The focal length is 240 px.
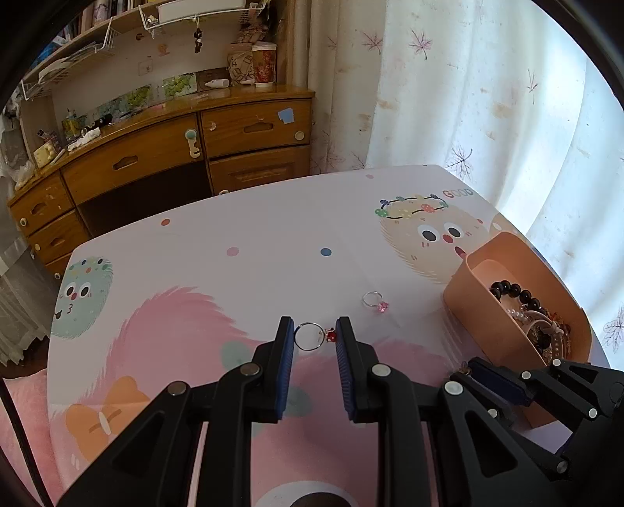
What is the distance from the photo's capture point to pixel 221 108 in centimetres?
52.8

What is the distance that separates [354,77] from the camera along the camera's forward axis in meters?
0.427

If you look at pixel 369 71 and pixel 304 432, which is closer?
pixel 304 432

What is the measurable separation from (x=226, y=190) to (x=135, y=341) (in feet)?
2.156

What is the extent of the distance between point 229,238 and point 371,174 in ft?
0.789

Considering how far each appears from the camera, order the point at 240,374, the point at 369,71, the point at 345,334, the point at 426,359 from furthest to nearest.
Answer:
the point at 369,71 > the point at 426,359 > the point at 345,334 > the point at 240,374

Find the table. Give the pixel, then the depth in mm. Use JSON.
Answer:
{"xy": [273, 234], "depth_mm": 246}

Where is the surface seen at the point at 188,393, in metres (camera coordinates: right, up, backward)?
(-0.040, -0.042, -0.063)

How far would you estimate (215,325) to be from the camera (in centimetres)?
17.4

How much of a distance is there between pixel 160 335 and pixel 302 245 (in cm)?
15.7

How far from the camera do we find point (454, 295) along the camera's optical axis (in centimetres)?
18.4

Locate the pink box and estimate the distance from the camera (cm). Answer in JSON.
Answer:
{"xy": [480, 312], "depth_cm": 15.8}

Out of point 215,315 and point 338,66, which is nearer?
point 215,315

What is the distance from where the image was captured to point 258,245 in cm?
23.5

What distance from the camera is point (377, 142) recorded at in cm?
44.3

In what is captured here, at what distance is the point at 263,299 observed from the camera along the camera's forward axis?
0.193 m

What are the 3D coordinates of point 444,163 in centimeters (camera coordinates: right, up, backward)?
(27.5, 20.7, -40.6)

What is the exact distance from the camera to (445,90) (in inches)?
12.64

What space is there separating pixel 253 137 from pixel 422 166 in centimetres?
49.0
